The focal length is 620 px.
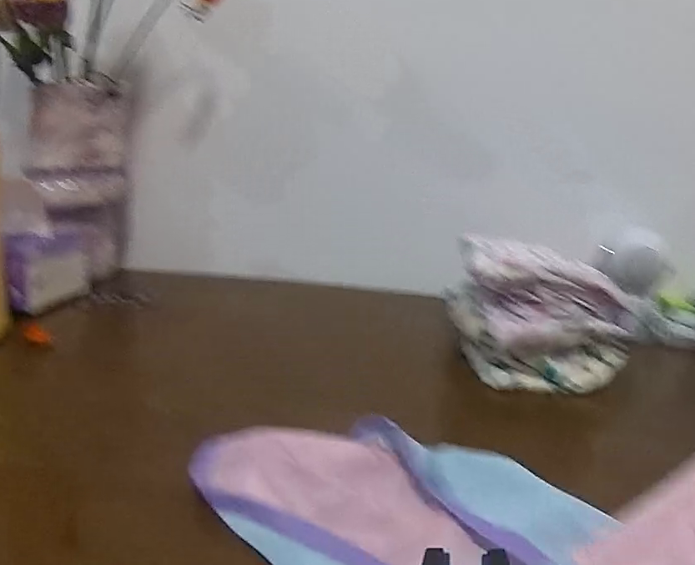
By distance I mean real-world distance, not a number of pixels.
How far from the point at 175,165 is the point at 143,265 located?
0.138 metres

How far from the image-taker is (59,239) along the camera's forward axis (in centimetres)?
62.4

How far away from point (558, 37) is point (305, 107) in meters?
0.308

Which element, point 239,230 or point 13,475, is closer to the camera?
point 13,475

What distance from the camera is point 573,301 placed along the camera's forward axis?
0.501m

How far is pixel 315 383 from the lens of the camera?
1.603 feet

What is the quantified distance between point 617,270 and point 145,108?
2.017 ft

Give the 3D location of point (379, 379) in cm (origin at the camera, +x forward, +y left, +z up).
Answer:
(50.8, -2.6, -8.0)

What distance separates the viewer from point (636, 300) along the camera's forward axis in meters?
0.688

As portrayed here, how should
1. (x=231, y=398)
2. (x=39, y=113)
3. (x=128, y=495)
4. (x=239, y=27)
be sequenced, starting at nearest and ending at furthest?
1. (x=128, y=495)
2. (x=231, y=398)
3. (x=39, y=113)
4. (x=239, y=27)

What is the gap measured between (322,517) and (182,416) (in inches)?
5.89

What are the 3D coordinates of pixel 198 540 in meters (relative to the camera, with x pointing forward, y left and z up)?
(0.296, 0.082, -0.128)

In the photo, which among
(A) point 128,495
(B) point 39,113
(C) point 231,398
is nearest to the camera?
(A) point 128,495

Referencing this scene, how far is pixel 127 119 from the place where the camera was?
755mm

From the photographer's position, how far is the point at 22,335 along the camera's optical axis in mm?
548

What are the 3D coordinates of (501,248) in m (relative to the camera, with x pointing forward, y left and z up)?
(0.565, -0.141, 0.034)

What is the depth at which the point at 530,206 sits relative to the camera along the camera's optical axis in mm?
730

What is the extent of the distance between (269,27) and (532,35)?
12.14 inches

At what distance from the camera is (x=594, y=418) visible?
1.530 feet

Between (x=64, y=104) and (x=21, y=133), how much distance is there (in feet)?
0.563

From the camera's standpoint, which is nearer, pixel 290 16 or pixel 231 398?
pixel 231 398

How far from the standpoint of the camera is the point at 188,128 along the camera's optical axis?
752 mm
